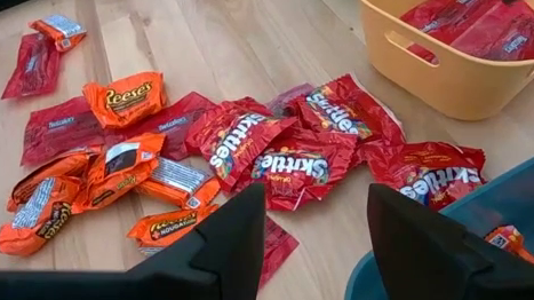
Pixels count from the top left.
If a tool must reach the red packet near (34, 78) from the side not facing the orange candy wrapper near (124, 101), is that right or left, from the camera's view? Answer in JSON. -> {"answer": "left"}
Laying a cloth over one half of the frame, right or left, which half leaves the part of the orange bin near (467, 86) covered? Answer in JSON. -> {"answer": "right"}
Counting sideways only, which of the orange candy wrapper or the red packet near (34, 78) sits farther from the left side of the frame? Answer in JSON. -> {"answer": "the orange candy wrapper"}
